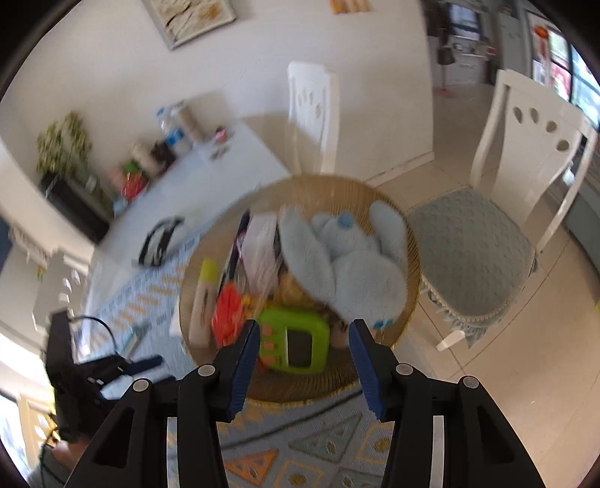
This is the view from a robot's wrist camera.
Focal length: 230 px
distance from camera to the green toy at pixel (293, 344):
19 cm.
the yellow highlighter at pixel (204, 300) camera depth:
25 cm.
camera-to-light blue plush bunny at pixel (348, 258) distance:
18 cm.
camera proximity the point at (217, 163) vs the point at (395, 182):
The point at (217, 163).
